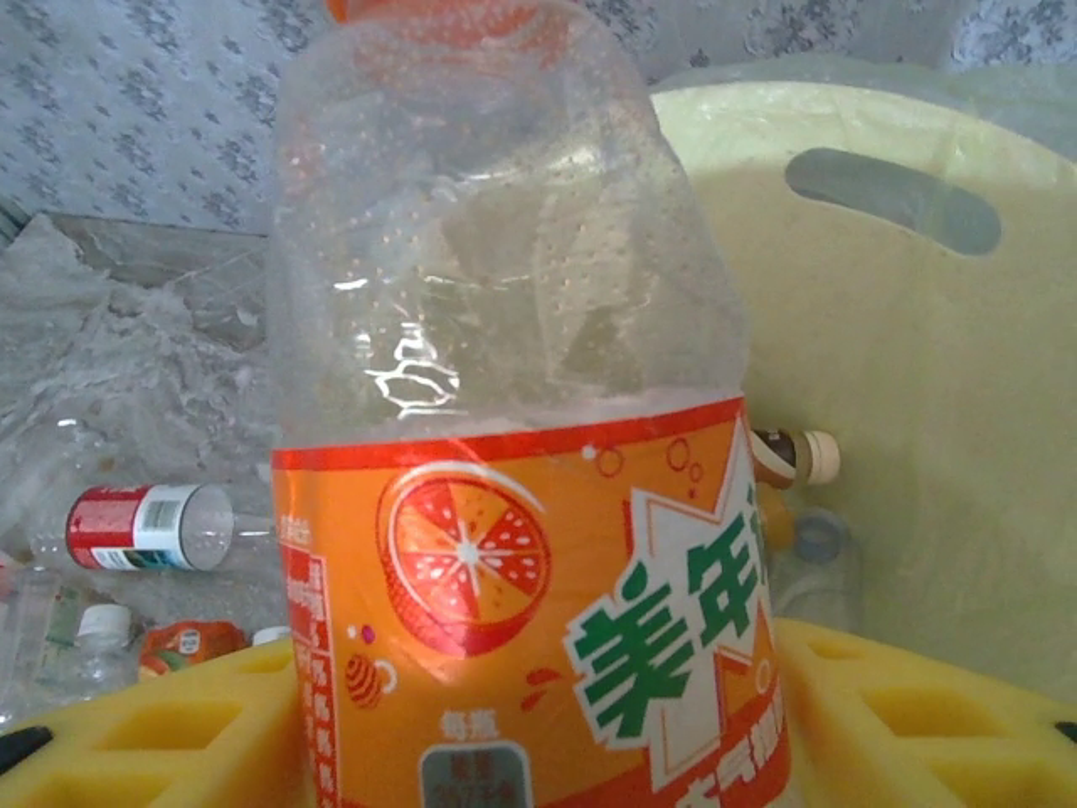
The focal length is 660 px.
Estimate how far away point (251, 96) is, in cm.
53.1
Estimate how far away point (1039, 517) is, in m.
0.26
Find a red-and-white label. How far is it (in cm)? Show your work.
Pixel: (143, 526)
Edge pixels: (132, 489), (132, 569)
Apparent size = 569 - 489 = 80 px
Actual size ≈ 5.9 cm
Distance = focal length · actual size / apparent size = 660 · 5.9 / 80 = 48.7 cm
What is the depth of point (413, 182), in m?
0.08
